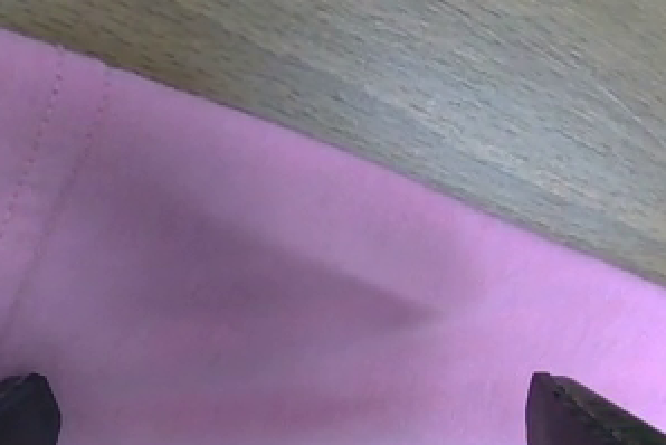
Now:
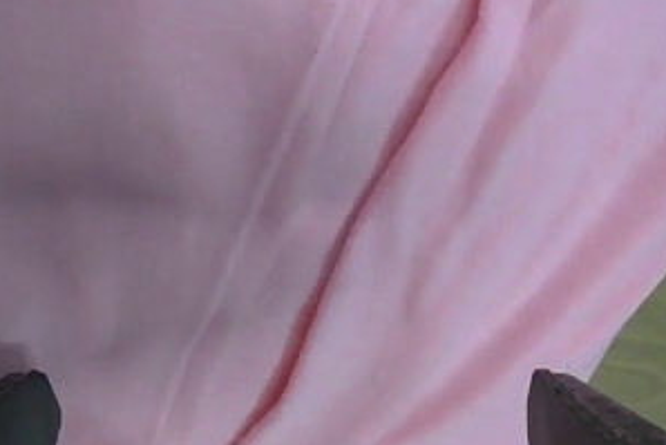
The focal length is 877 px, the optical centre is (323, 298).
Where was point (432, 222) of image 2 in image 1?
out of view
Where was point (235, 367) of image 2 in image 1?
out of view
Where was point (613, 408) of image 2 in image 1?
on the gripper
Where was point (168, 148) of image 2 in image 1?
out of view
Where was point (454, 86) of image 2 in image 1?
out of view
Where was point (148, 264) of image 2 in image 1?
out of view
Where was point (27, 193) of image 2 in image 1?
out of view
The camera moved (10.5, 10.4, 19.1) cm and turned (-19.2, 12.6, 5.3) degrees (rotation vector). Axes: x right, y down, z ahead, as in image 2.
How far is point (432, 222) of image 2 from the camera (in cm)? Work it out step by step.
Same point in image 1: out of view, so can't triangulate
Depth by eye ≈ 19.2 cm
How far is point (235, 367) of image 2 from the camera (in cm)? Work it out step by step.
Same point in image 1: out of view, so can't triangulate
Depth by eye ≈ 18.6 cm
